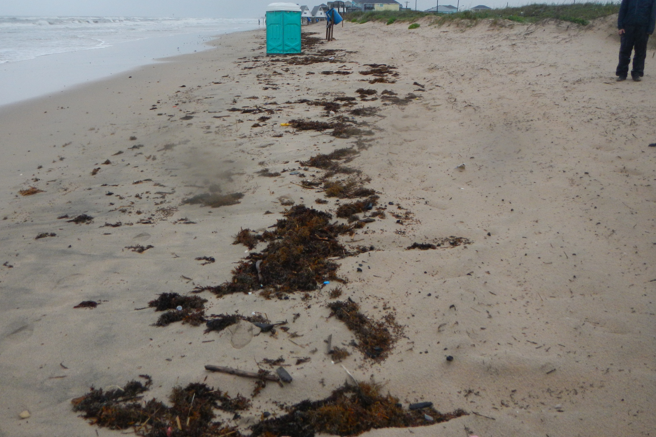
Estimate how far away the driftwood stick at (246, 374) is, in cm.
281.8
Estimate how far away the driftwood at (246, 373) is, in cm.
281.8
